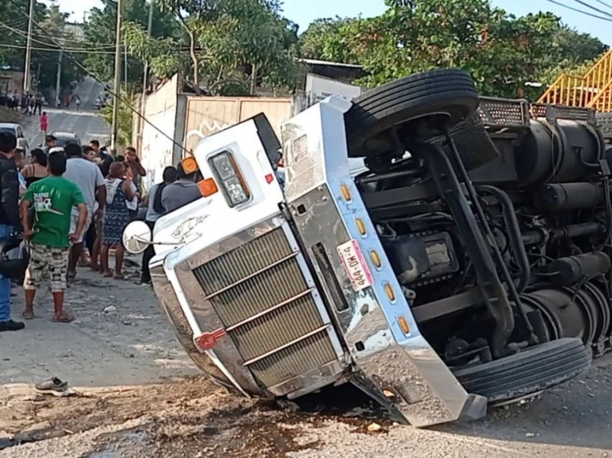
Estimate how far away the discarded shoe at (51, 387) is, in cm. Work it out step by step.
Edge pixels: (34, 385), (68, 389)
Physical size across the view ≈ 22.7 cm
Apparent size = √((68 − 34)² + (389 − 385)²) = 34 px
Focal length ≈ 900 px
Depth = focal length × physical size ÷ apparent size = 900 × 22.7 ÷ 34 = 600.9 cm
